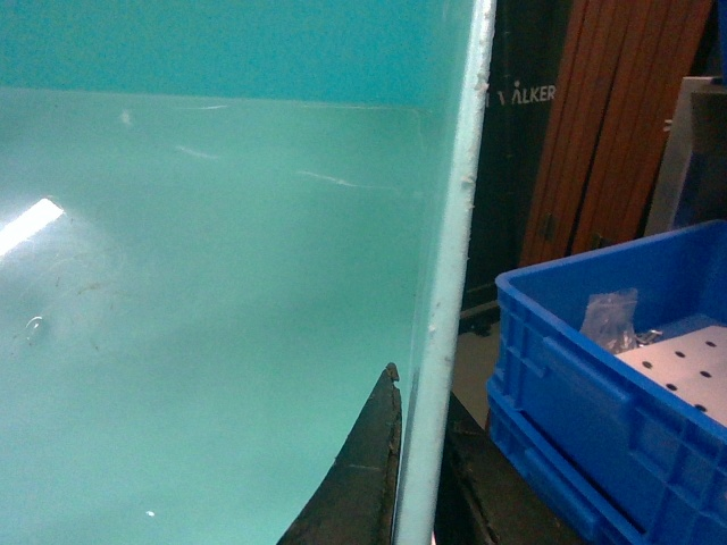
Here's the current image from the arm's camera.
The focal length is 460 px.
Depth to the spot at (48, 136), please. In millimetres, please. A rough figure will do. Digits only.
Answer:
189
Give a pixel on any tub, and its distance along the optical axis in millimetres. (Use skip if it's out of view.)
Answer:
(205, 284), 176 mm
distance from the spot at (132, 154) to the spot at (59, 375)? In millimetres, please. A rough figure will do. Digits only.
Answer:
91
